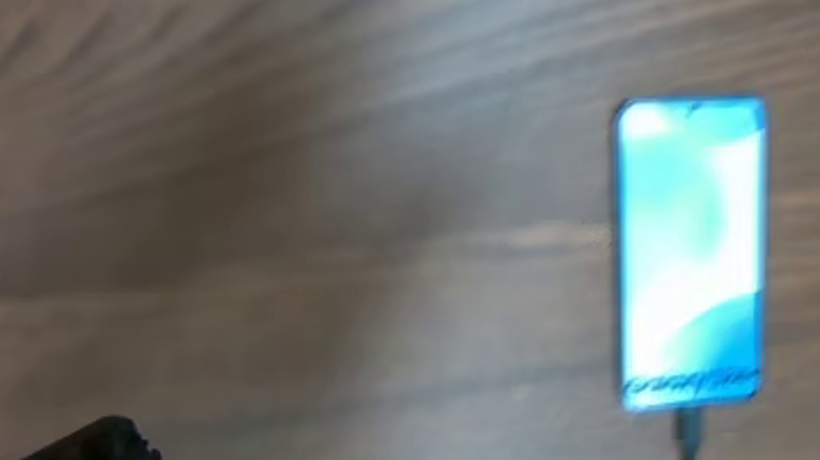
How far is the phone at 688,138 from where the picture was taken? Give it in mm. I'd estimate 364 mm.
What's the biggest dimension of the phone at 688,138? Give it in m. Around 0.159 m long.
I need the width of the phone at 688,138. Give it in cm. I'd estimate 7.7 cm.
